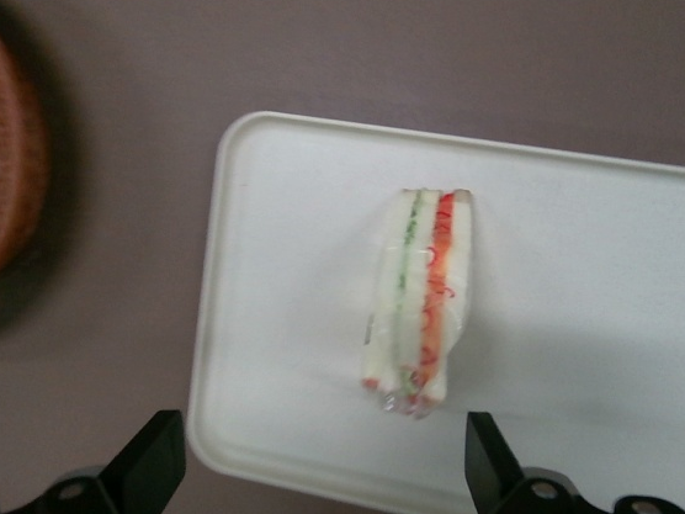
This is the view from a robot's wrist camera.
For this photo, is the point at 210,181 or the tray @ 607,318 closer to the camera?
tray @ 607,318
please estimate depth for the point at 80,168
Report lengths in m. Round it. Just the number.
0.37
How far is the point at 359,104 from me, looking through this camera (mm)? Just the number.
331
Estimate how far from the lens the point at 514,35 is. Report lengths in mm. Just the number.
308
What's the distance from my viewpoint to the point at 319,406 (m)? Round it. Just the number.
0.35
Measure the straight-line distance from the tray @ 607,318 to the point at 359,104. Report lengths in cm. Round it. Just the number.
22
